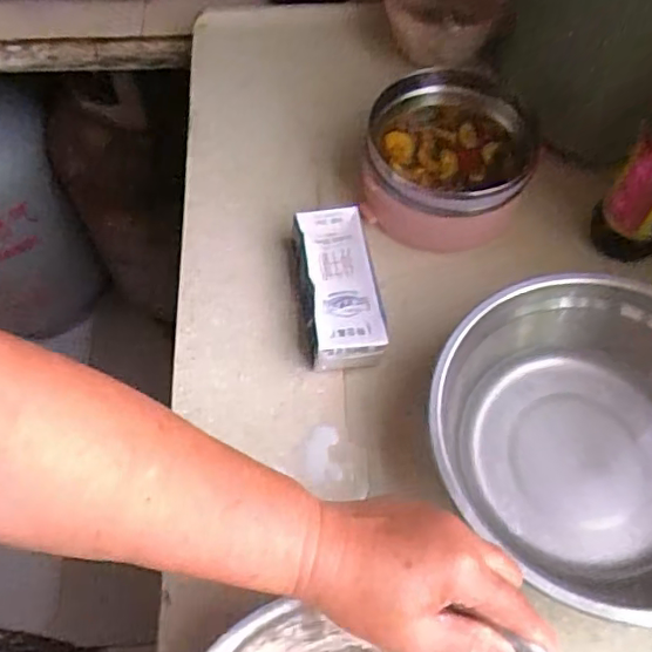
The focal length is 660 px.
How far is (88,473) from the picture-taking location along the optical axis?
0.911ft

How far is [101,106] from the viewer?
97.3 centimetres

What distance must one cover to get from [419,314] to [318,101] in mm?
270

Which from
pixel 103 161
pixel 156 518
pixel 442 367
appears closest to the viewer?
pixel 156 518

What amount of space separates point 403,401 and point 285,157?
0.275 metres

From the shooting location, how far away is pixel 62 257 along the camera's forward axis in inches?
47.33

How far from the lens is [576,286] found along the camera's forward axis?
477 mm

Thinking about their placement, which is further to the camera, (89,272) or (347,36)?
(89,272)

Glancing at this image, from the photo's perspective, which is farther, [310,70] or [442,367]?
[310,70]

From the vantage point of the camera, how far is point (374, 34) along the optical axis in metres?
0.693

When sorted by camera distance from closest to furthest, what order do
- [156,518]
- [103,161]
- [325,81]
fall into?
1. [156,518]
2. [325,81]
3. [103,161]

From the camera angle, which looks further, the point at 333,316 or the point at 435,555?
the point at 333,316

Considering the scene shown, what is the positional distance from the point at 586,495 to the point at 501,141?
290 mm

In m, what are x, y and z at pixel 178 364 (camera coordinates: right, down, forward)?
(-0.116, 0.030, 0.523)

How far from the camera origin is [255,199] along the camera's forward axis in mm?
605

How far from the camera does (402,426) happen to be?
50.6cm

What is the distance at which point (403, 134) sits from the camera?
0.575 metres

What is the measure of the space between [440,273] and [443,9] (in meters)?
0.281

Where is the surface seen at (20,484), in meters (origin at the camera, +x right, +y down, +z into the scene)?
(-0.126, 0.066, 0.274)

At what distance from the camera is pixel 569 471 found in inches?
19.08

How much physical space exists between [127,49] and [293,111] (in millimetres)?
242

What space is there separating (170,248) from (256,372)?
2.466ft

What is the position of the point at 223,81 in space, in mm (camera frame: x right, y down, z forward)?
(-107, -255, 692)
